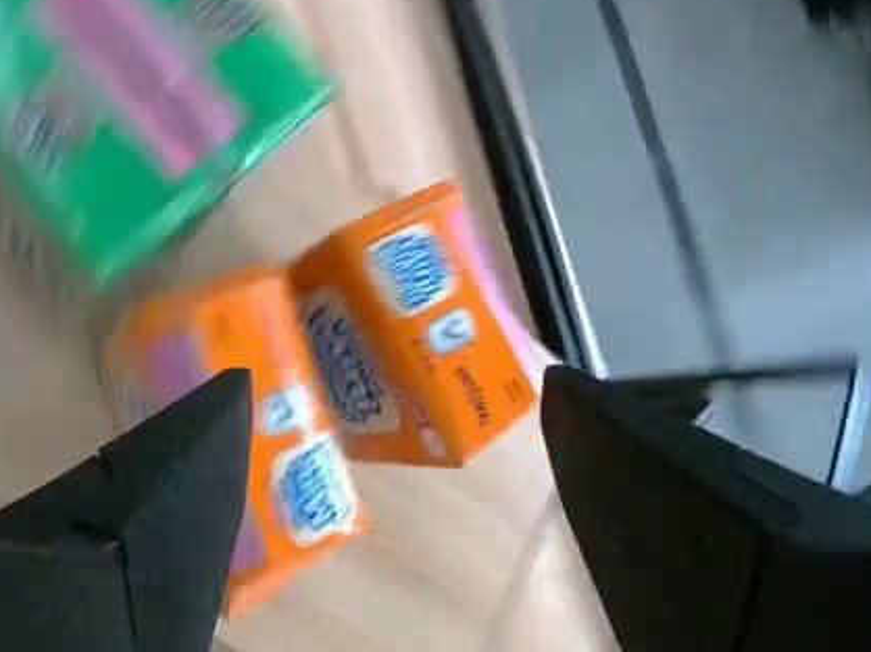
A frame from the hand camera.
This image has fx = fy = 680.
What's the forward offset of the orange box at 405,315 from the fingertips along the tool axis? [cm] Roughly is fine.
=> 7 centimetres
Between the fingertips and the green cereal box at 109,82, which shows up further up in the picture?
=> The green cereal box at 109,82
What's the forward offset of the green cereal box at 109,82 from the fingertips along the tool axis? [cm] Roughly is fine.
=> 7 centimetres
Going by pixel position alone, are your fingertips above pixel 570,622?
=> Yes
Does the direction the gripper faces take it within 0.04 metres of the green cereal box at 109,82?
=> No
